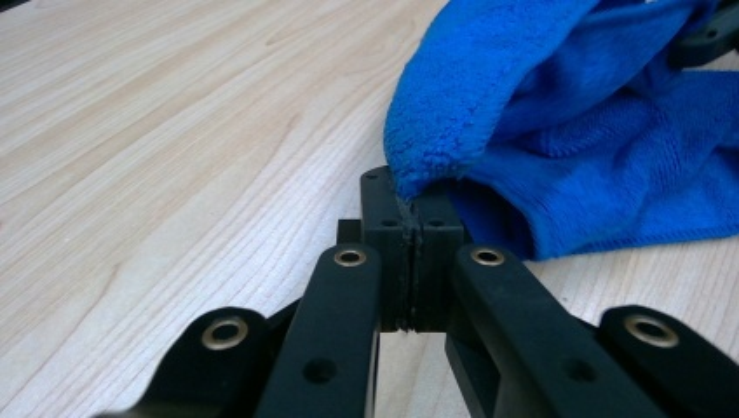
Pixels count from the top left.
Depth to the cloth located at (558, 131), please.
It's 16.8 cm away.
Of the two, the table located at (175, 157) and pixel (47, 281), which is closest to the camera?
It looks like pixel (47, 281) is nearer.
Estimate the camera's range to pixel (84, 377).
Estimated at 13.4 cm.
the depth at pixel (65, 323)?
It's roughly 14.5 cm from the lens.
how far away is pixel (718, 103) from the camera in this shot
Close to 18.3 cm.
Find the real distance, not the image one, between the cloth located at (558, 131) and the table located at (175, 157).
Roughly 18.6 cm in a straight line.
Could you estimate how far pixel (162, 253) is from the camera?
About 16.2 cm.
